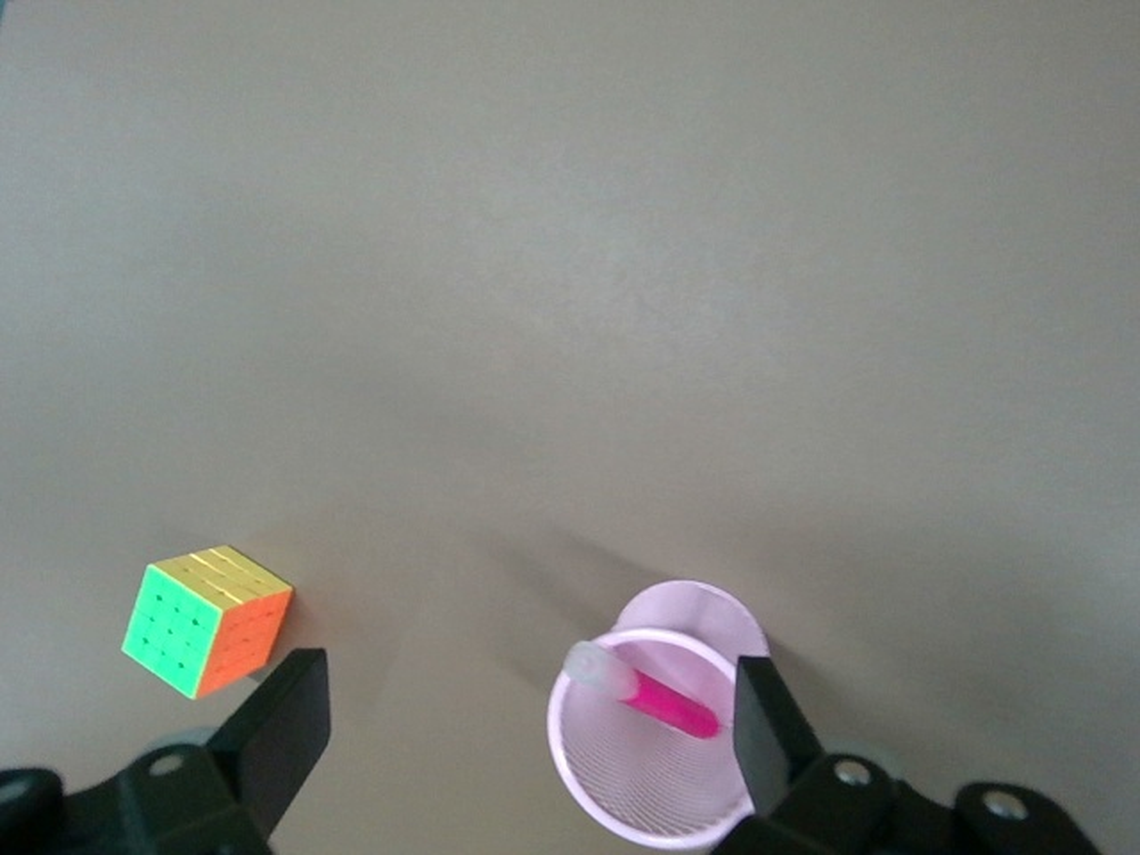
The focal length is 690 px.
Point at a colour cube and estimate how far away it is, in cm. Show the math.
Position in the image: (207, 618)
Edge pixels: (171, 685), (238, 551)
Apparent size = sqrt((238 - 171)**2 + (685 - 551)**2) = 150 px
True size ~ 8.6 cm
Distance = focal length * true size / apparent size = 690 * 8.6 / 150 = 39.6 cm
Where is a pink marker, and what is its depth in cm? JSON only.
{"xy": [674, 702], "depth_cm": 31.4}
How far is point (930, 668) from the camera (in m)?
0.329
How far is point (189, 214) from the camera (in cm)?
45.3
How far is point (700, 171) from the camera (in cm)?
35.3
